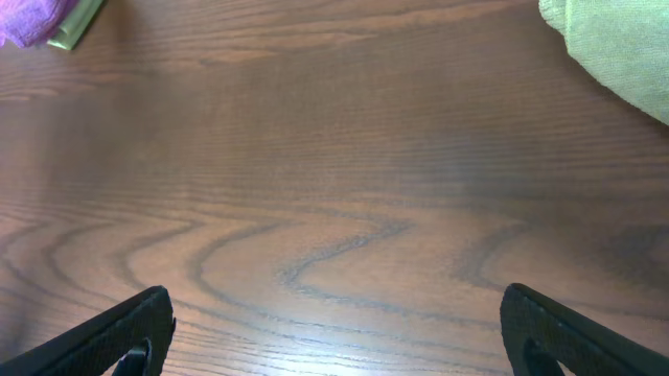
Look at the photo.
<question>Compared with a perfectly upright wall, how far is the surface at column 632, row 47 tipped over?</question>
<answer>~84 degrees</answer>
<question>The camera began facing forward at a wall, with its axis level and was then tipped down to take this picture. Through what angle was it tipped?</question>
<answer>~65 degrees</answer>
